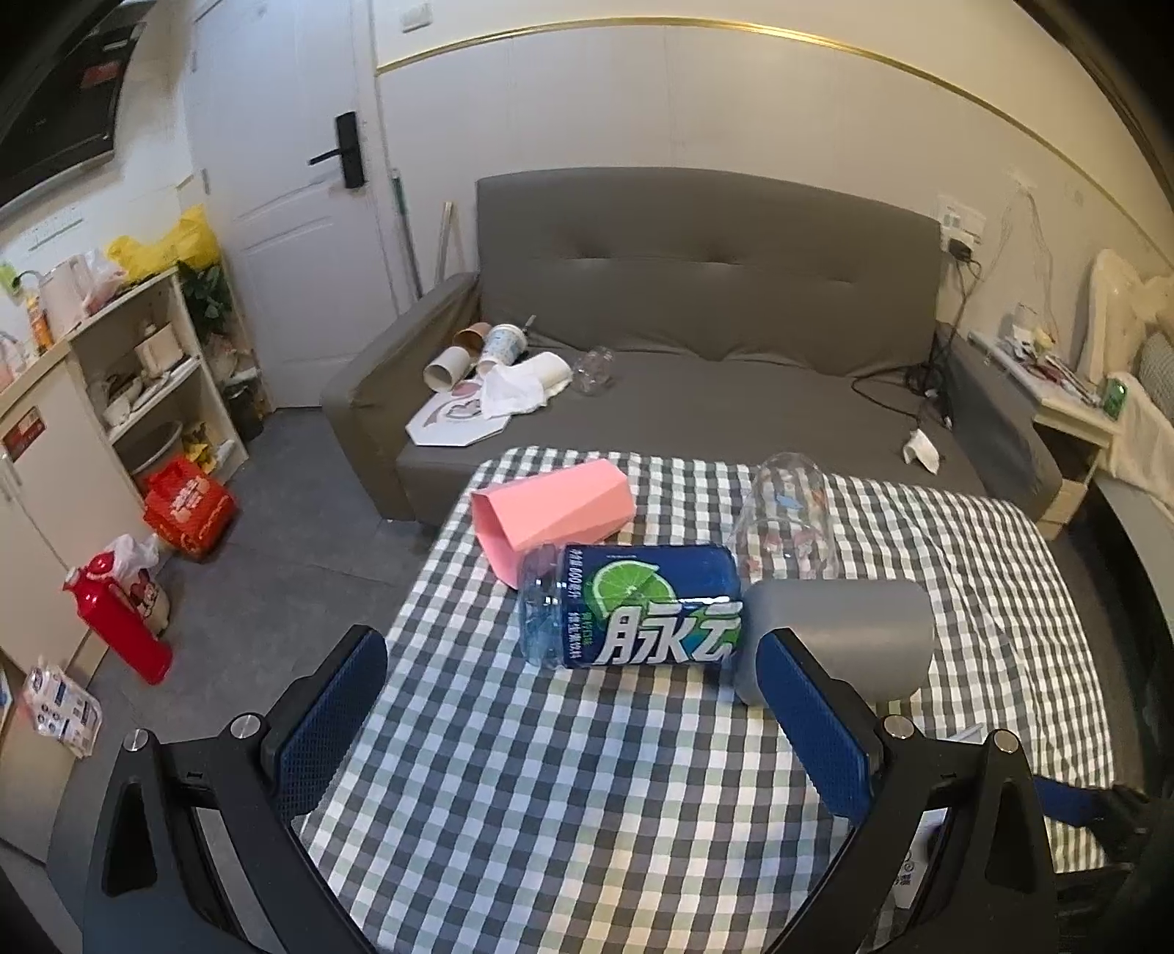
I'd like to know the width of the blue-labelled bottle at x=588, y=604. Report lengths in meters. 0.060 m
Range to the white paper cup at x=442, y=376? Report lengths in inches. 36.7 in
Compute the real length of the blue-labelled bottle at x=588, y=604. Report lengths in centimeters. 11.1 cm
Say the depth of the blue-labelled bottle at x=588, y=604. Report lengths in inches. 8.3 in
